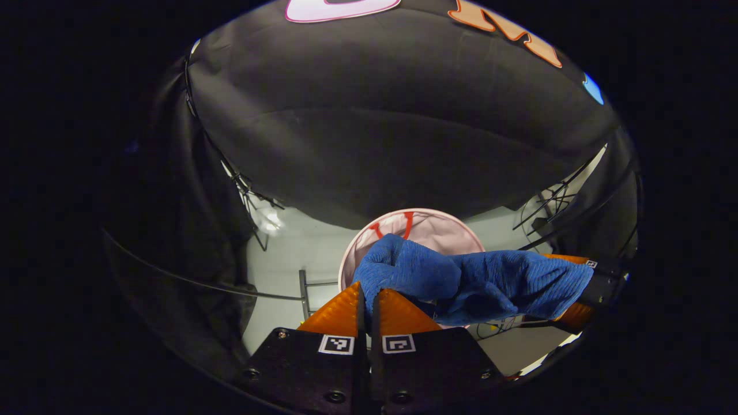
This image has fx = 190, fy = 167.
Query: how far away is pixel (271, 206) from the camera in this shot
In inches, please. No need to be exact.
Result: 38 in
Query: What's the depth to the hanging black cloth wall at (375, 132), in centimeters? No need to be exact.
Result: 44 cm
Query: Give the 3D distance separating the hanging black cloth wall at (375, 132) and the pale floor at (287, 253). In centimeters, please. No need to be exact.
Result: 76 cm
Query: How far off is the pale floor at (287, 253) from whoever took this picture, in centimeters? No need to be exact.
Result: 85 cm
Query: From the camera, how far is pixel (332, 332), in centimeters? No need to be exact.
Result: 8 cm
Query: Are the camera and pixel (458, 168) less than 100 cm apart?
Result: yep
